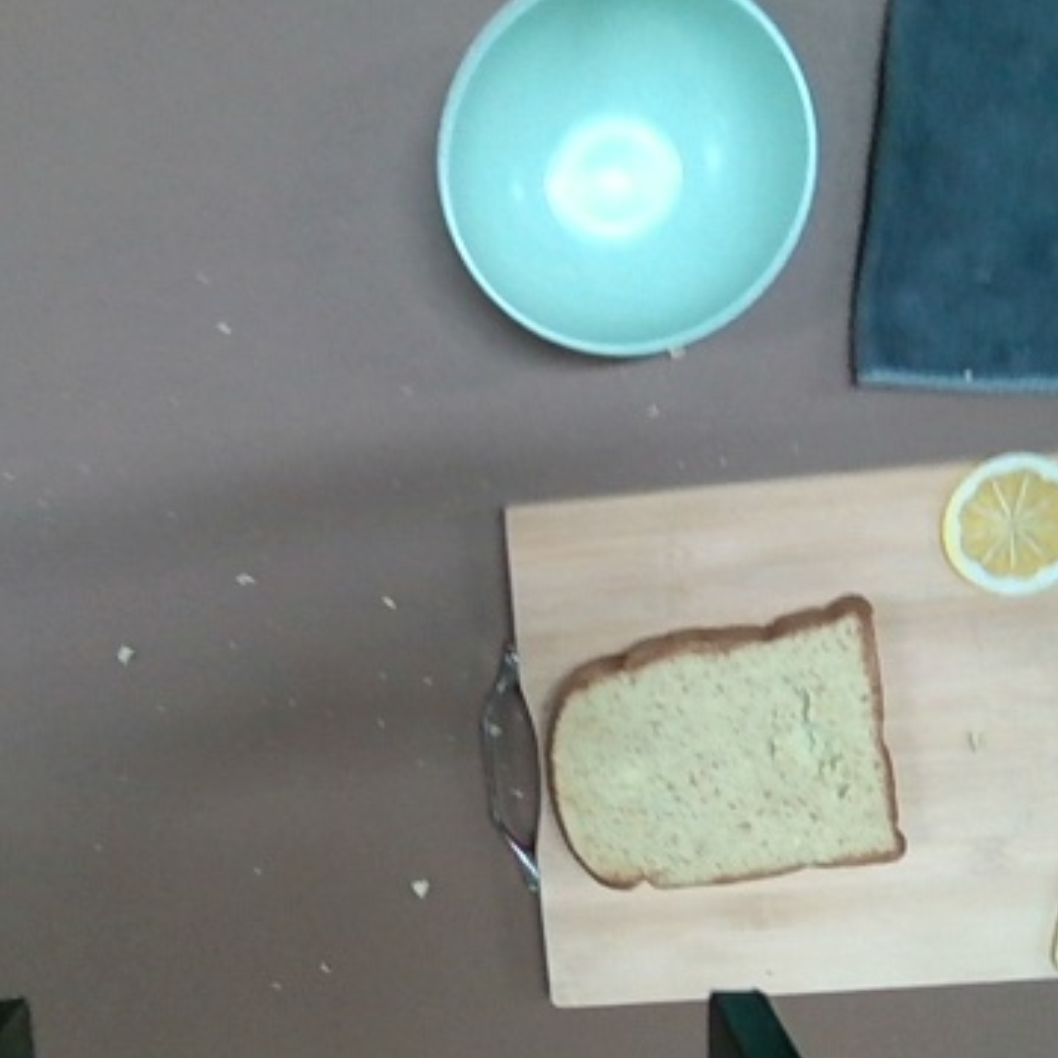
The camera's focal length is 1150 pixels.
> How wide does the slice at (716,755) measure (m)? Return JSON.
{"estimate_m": 0.140}
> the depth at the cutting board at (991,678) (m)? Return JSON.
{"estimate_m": 0.483}
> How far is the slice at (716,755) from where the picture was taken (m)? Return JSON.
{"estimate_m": 0.482}
